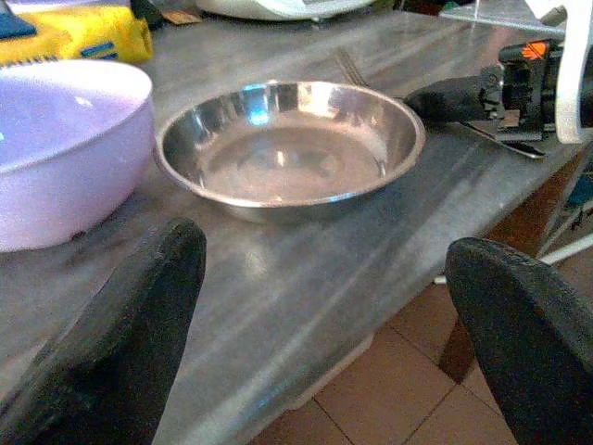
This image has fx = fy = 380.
1. Need the closer of the surface at (65, 78) and the surface at (495, 334) to the camera.
Closer: the surface at (495, 334)
2. Which is nearest the camera out of the surface at (188, 298) and the surface at (247, 116)?
The surface at (188, 298) is in front.
3. Relative to the camera, is the surface at (526, 56) nearer than the surface at (131, 31)? Reply YES or NO.
YES.
4. I want to know how far the surface at (163, 298) is from the camera.
It's about 2.9 inches away.
5. The surface at (495, 334) is how far from the surface at (247, 116)?
Around 8.9 inches, point to point.
6. Please give distance of the surface at (163, 298) from the surface at (65, 78).
8.7 inches
